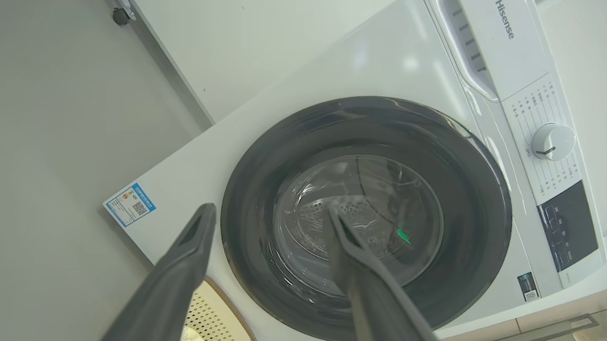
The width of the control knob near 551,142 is 5.9 cm.
